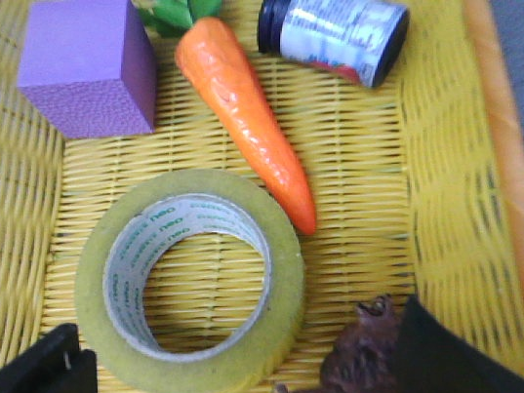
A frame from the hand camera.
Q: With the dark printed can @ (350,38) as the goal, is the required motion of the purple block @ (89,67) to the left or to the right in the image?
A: right
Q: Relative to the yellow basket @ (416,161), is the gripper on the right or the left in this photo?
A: left
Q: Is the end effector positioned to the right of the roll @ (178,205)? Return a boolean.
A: true
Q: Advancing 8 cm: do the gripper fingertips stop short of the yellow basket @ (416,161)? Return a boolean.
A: true
